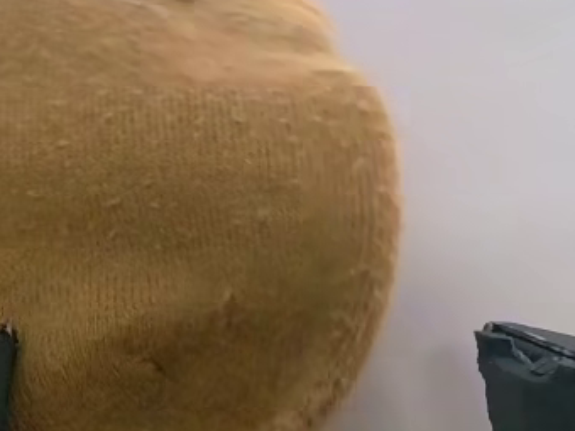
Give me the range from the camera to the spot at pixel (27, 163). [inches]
4.0
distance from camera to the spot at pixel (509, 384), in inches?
3.6
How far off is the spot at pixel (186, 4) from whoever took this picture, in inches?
5.5
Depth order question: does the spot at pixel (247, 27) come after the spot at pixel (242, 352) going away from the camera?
Yes.
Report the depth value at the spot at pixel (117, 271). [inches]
3.9
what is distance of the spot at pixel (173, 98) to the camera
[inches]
4.2
